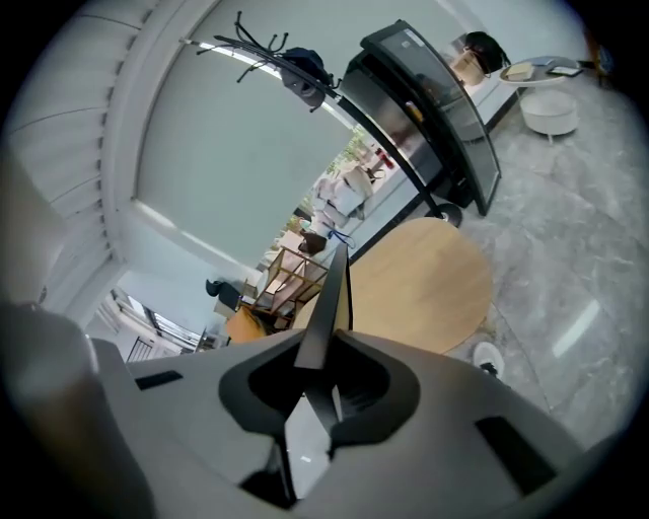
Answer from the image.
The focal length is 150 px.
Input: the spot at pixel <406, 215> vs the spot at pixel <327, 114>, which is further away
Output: the spot at pixel <406, 215>
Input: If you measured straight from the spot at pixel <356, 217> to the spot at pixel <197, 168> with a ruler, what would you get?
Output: 146.0 cm
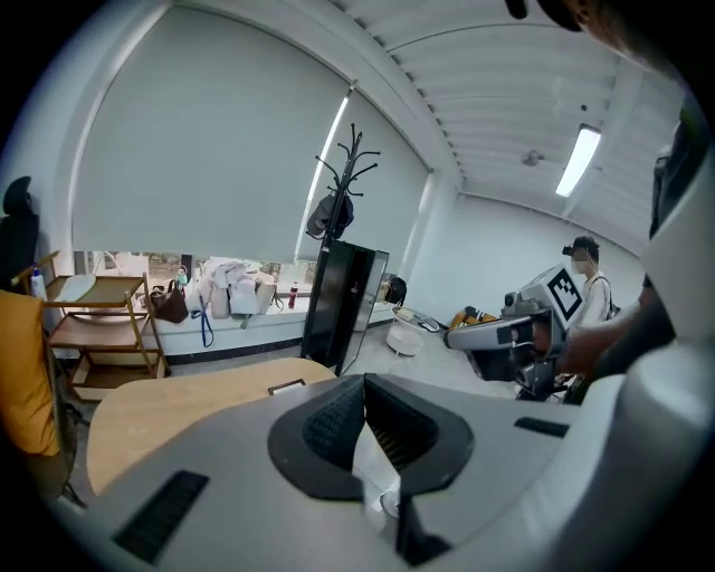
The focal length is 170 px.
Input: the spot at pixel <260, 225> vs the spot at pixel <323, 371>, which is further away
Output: the spot at pixel <260, 225>
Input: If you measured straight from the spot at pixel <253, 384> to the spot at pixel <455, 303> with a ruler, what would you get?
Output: 320.3 cm
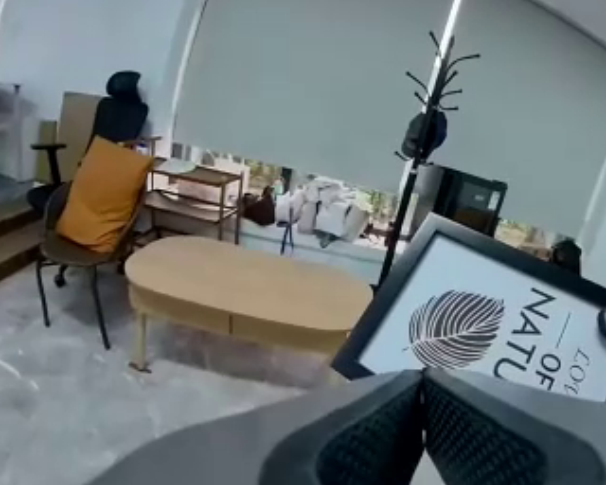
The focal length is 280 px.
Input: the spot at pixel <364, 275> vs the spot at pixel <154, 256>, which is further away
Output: the spot at pixel <364, 275>
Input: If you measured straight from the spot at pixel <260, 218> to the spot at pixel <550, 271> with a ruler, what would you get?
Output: 188.4 cm
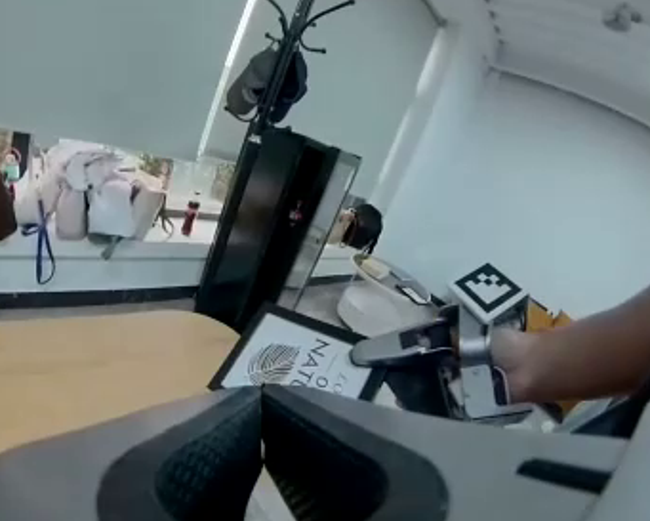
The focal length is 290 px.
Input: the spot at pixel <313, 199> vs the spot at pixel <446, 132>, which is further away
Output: the spot at pixel <446, 132>
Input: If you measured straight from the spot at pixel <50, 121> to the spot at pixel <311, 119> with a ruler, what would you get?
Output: 140.3 cm
